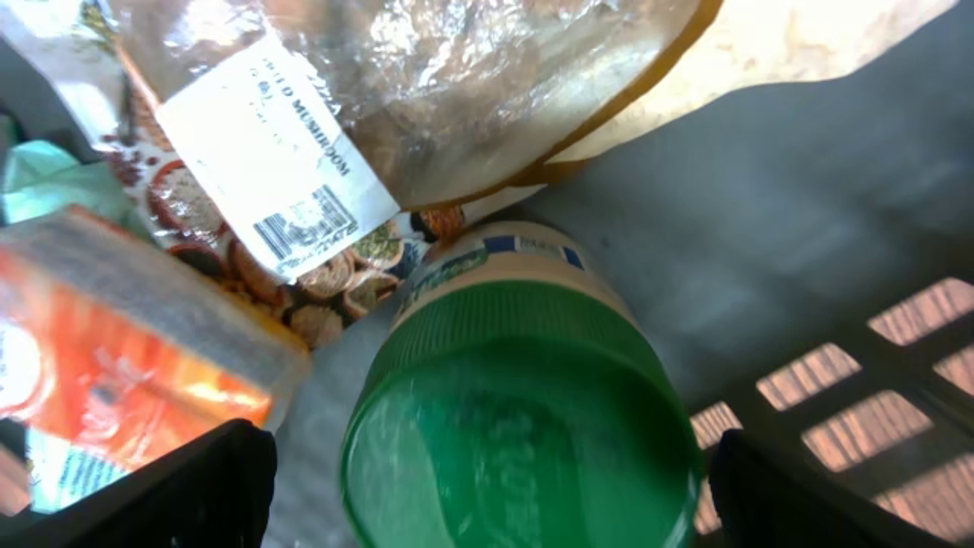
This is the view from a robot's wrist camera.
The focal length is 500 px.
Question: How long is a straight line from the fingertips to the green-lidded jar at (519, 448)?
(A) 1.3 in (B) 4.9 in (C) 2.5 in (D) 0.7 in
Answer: D

